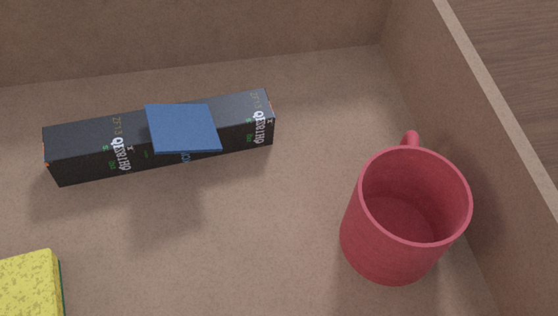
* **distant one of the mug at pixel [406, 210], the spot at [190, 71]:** spot at [190, 71]
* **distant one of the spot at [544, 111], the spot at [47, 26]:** spot at [544, 111]
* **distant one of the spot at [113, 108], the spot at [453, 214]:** spot at [113, 108]
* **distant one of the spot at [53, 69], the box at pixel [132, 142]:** spot at [53, 69]
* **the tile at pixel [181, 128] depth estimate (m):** 0.43
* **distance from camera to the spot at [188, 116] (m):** 0.44
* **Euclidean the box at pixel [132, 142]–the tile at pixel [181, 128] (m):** 0.05
